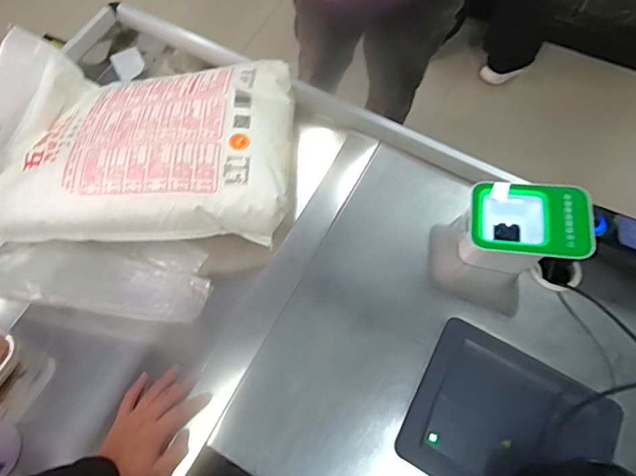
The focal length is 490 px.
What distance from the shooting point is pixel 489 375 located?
0.693 meters

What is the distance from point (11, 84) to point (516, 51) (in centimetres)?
177.8

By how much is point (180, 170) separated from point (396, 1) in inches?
24.08

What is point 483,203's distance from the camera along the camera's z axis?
718 millimetres

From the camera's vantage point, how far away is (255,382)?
65.8cm

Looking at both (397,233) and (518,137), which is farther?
(518,137)

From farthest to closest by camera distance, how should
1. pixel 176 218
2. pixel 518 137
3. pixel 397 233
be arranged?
pixel 518 137
pixel 397 233
pixel 176 218

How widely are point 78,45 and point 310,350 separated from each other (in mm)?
684

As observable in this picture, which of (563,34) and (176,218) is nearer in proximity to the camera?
(176,218)

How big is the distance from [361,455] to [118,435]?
0.984ft

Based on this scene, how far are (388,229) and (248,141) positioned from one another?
247mm

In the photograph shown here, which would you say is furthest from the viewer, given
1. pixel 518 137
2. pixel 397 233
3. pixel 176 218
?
pixel 518 137

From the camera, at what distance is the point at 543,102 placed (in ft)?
6.454

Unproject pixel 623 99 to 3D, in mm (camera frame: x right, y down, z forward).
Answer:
(1023, -484, 1821)

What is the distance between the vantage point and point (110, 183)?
0.688m

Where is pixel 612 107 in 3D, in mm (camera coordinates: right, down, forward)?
(1000, -463, 1845)

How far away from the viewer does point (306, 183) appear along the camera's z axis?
0.795 m

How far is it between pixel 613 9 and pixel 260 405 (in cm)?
203.6

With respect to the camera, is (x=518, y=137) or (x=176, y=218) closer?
(x=176, y=218)

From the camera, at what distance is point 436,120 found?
2.099 m

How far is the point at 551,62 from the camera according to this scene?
76.26 inches

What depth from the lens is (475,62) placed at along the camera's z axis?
200.1cm

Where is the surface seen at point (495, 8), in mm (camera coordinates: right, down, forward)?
(643, -860, 1880)
